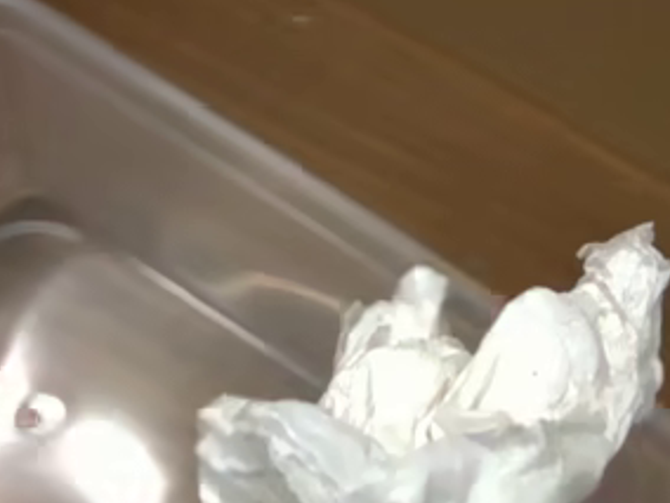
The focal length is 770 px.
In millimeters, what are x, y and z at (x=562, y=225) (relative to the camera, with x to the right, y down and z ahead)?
(128, -15, 421)

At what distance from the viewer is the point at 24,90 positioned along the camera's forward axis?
31.3cm

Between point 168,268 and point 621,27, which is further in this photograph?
point 621,27

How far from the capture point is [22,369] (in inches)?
12.25

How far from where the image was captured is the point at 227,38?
1.528ft

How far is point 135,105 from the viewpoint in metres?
0.286

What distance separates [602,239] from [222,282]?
220 millimetres

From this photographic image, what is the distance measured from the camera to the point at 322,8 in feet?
1.644

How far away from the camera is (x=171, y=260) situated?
1.094ft

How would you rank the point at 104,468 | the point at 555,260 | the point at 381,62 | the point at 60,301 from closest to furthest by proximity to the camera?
the point at 104,468
the point at 60,301
the point at 555,260
the point at 381,62

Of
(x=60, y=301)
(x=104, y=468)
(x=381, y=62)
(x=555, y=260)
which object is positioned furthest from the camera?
(x=381, y=62)

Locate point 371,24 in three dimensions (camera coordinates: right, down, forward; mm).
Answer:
(25, -144, 499)

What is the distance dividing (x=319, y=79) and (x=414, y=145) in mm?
70

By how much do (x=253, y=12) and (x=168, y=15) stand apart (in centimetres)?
5.1

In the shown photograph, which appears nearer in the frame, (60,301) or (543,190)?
(60,301)

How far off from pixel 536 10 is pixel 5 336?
32.0 cm

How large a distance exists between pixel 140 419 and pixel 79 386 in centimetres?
2.8

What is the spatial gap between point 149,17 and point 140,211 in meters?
0.185

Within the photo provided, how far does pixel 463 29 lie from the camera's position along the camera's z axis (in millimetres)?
468

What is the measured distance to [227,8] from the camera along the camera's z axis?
0.483 metres

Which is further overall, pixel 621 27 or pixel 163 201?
pixel 621 27

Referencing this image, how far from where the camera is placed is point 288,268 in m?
0.291

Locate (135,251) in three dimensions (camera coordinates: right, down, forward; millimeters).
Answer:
(-85, 1, 345)
